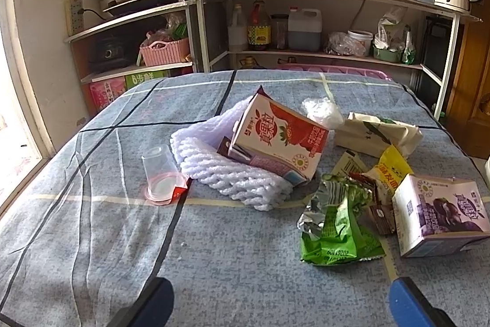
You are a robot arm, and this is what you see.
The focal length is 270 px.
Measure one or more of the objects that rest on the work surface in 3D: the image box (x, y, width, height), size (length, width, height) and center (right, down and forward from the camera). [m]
- green snack wrapper: [298, 175, 86, 91], [0.058, 0.050, 0.041], [0.064, 0.040, 0.169] m

